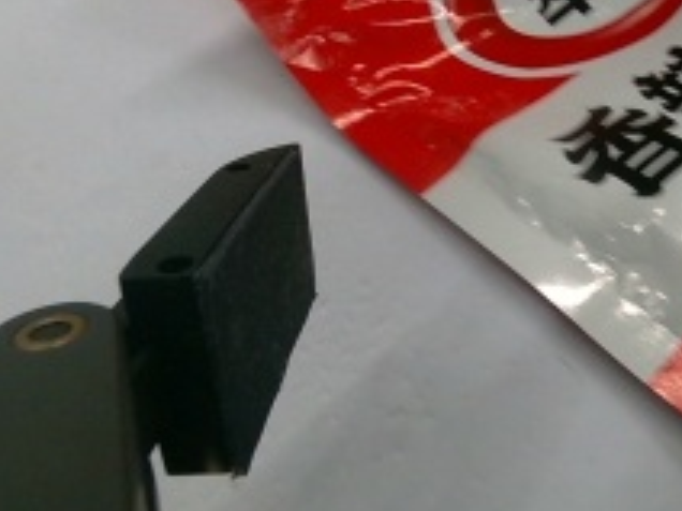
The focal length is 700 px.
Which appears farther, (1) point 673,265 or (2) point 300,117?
(2) point 300,117

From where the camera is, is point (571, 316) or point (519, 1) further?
point (519, 1)

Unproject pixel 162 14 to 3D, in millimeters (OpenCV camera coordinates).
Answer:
(-46, -64, 193)

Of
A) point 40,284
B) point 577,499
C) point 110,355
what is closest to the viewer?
point 110,355

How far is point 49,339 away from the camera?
0.249 ft

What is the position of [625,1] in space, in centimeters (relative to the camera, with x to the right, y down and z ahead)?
(6.9, -6.2, 15.8)

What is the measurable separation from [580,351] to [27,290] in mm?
113

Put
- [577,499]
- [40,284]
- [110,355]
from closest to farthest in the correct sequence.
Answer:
1. [110,355]
2. [577,499]
3. [40,284]

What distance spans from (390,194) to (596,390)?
0.060 metres

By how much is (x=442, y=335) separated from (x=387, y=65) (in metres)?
0.067

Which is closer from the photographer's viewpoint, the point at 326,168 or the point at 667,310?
the point at 667,310

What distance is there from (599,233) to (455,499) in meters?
0.055

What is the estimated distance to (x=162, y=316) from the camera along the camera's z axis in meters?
0.077

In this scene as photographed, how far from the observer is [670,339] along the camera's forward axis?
4.55 inches

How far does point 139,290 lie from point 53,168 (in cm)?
10.9

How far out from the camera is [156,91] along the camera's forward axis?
18.0 cm

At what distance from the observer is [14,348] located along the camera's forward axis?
0.074 metres

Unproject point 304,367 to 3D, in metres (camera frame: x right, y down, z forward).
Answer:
(-0.006, 0.021, 0.137)

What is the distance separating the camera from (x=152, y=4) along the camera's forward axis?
0.196 m

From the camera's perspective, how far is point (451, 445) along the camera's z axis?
0.124 meters

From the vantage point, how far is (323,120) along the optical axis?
166 mm

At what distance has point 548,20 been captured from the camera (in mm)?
159
